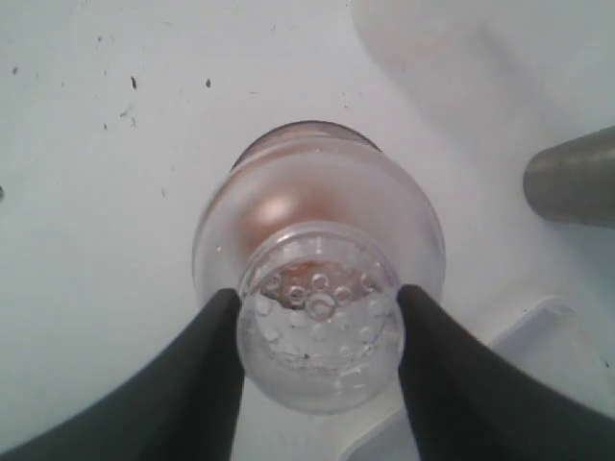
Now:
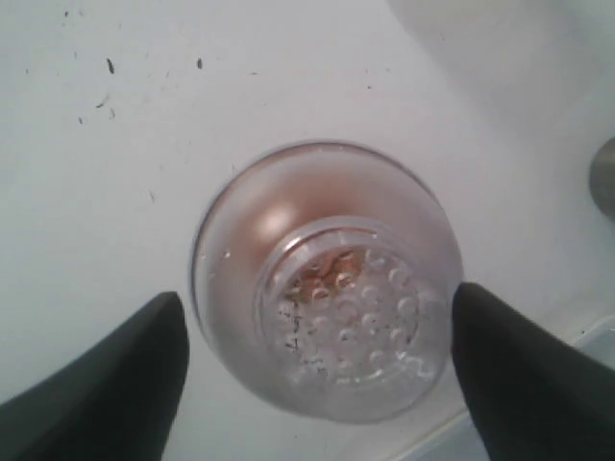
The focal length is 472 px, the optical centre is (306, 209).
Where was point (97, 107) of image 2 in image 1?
[120, 115]
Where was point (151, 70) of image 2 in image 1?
[167, 87]
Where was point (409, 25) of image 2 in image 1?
[377, 58]
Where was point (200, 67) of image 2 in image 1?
[208, 86]
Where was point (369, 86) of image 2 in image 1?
[345, 105]
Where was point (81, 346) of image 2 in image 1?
[95, 322]
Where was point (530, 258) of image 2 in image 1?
[479, 249]
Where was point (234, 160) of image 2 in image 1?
[235, 162]
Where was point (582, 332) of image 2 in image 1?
[524, 311]
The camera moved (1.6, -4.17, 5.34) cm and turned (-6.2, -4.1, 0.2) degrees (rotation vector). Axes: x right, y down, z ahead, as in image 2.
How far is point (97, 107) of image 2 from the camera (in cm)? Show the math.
Match in image 1: (120, 115)
Lens distortion: small
Corrected for the turn = (120, 115) rotated by (6.2, 4.1, -0.2) degrees = (153, 64)
Shift in x = 153 - 97 = 56 px
Pixels from centre = 153 - 306 = -153 px
Depth = (focal length * move right - pixels from centre * move ahead) / shift = (472 * 1.6 - (-153) * 5.34) / 56 = (755.2 - (-817.02)) / 56 = 1572.22 / 56 = 28.1 cm
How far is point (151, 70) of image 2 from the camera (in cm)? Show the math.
Match in image 1: (167, 87)
Lens distortion: small
Corrected for the turn = (167, 87) rotated by (6.2, 4.1, -0.2) degrees = (198, 34)
Shift in x = 198 - 151 = 47 px
Pixels from centre = 198 - 306 = -108 px
Depth = (focal length * move right - pixels from centre * move ahead) / shift = (472 * 1.6 - (-108) * 5.34) / 47 = (755.2 - (-576.72)) / 47 = 1331.92 / 47 = 28.3 cm
